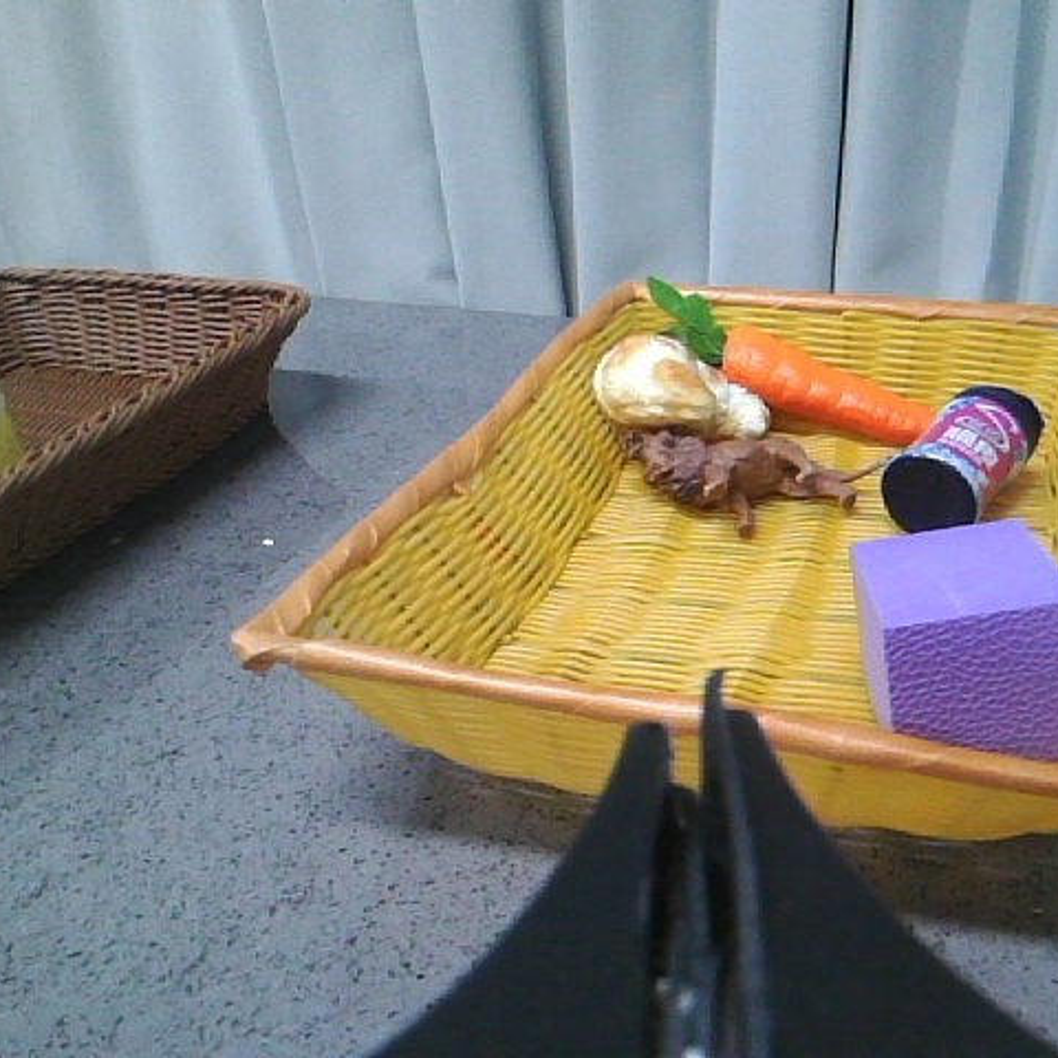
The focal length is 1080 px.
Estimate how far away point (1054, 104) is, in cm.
66.1
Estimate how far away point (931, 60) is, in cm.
66.1
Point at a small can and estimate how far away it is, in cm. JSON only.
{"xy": [942, 483], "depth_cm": 48.6}
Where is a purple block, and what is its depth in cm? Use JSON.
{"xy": [968, 611], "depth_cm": 32.9}
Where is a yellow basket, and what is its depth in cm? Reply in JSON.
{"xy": [527, 605], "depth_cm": 45.2}
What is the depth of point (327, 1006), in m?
0.308
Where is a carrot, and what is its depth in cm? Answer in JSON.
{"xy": [796, 384], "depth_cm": 58.5}
